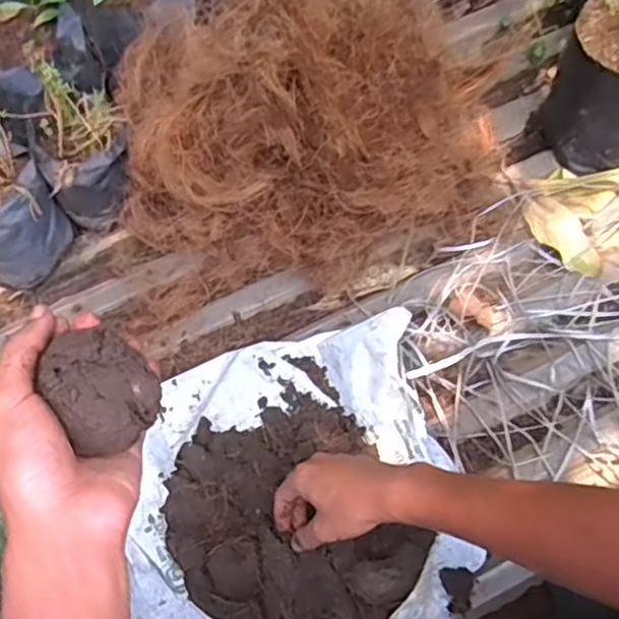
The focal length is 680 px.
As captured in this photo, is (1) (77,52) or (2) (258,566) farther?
(1) (77,52)

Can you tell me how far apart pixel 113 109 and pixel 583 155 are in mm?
562

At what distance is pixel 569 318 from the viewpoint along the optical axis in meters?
0.81

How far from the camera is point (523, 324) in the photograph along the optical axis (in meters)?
0.79

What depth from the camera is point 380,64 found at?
74.3cm

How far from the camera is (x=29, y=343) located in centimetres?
33.8

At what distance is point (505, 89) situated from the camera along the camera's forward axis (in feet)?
3.19

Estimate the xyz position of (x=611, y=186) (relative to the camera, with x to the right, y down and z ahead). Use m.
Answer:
(0.365, -0.147, 0.858)

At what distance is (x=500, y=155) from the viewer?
86.3cm

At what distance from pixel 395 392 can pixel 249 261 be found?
9.76 inches

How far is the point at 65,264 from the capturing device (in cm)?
83.1

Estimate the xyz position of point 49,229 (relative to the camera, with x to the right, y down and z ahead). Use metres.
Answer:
(-0.302, -0.092, 0.785)

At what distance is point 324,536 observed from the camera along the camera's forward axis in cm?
54.3

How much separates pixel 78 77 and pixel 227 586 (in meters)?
0.60

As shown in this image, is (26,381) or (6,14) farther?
(6,14)

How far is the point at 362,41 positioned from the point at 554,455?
1.584 feet

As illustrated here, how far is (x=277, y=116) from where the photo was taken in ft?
2.29

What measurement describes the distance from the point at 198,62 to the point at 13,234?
277 mm

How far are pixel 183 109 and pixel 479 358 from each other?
42.5 cm

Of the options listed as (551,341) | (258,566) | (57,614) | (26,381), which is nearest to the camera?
(57,614)

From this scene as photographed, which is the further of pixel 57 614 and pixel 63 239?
pixel 63 239

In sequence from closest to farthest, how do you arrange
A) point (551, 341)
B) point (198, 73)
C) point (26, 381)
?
point (26, 381)
point (198, 73)
point (551, 341)

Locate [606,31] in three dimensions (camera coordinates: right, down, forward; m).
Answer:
(0.325, -0.303, 0.794)
